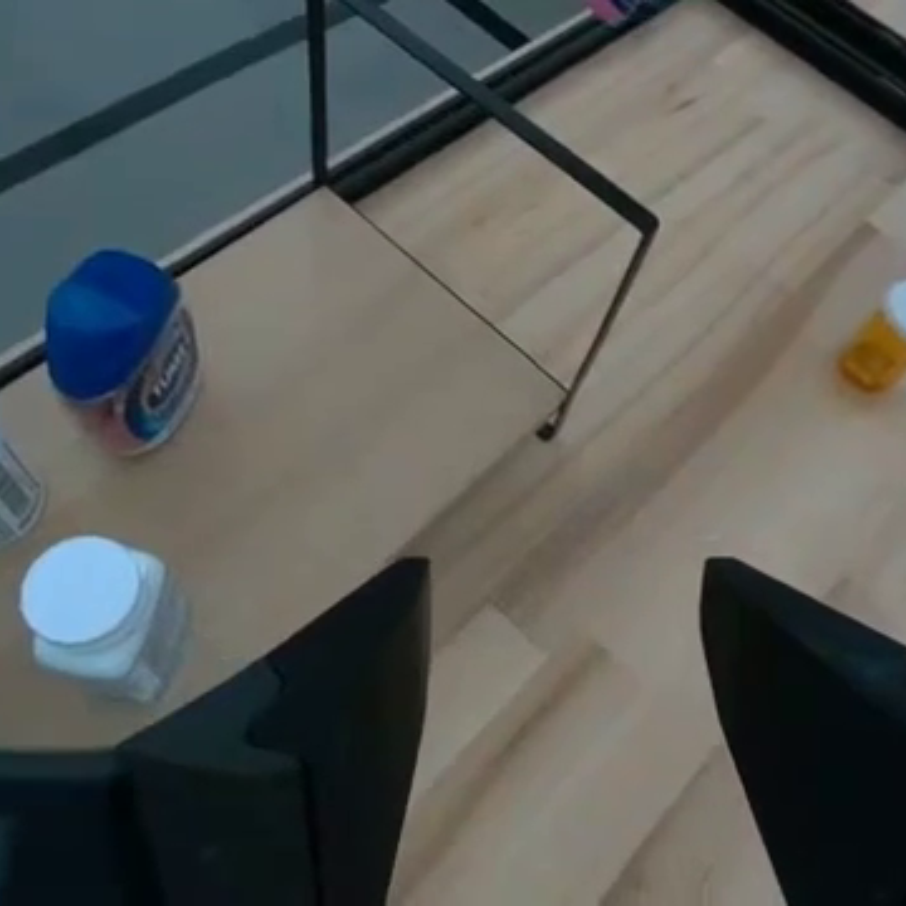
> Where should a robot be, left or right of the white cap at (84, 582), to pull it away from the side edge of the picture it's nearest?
right
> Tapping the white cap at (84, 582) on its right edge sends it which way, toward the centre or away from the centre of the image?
away from the centre
